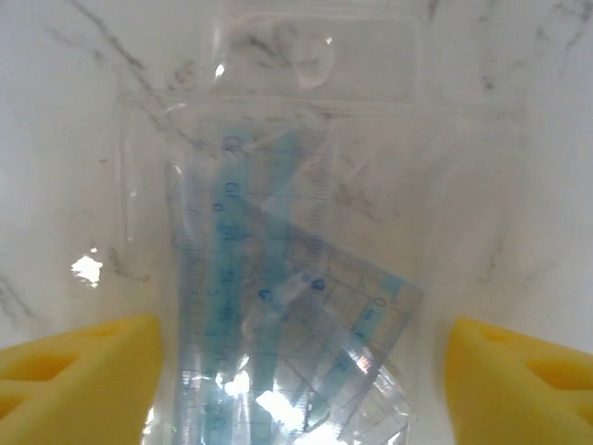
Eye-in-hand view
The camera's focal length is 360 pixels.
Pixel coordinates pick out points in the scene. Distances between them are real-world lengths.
how far apart pixel x=58, y=380 and pixel x=60, y=235
Answer:
3.8 cm.
how far apart pixel x=427, y=39 and pixel x=54, y=249
Answer:
10.1 cm.
how far apart pixel x=332, y=416 and pixel x=129, y=313
Answer:
6.0 cm.
What's the distance from my viewpoint to pixel x=54, y=249?
Answer:
8.6 cm.
Are the camera and pixel x=60, y=235 more than 20 cm apart?
Answer:
No.
Can you tell if pixel x=332, y=416 is more than 5 cm away from the camera?
Answer:
Yes.
